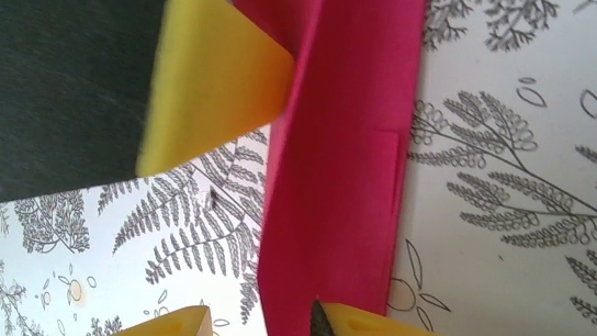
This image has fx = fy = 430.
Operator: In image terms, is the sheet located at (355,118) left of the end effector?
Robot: nope
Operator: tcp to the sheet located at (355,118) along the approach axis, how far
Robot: 0.034 metres or so.
